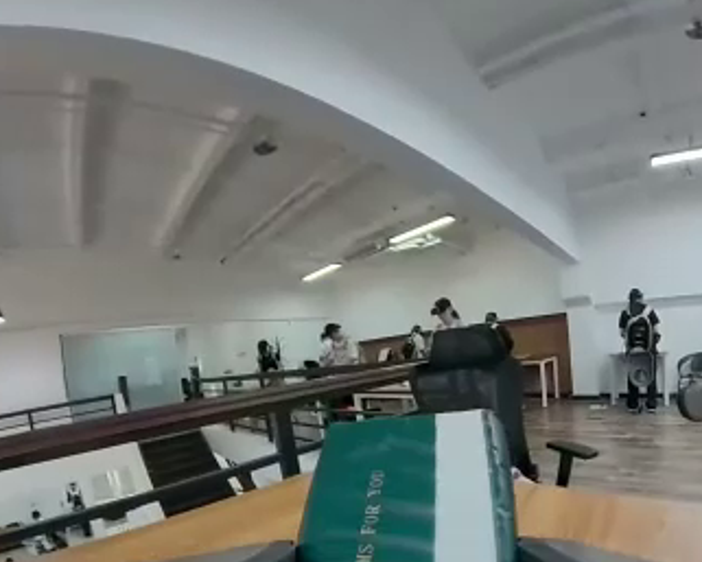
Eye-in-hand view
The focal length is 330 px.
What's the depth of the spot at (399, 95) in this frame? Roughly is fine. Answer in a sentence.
From the viewpoint of this photo, the spot at (399, 95) is 188 cm away.
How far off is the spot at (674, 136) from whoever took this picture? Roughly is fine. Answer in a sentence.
Relative to the camera, the spot at (674, 136) sits at a depth of 291 cm.
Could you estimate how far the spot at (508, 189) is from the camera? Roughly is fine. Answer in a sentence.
Relative to the camera, the spot at (508, 189) sits at a depth of 270 cm.
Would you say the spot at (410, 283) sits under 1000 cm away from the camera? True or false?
True.
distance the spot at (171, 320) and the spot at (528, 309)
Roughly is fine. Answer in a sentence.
The Euclidean distance from the spot at (171, 320) to the spot at (528, 309) measures 617 cm.
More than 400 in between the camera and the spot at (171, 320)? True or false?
False.
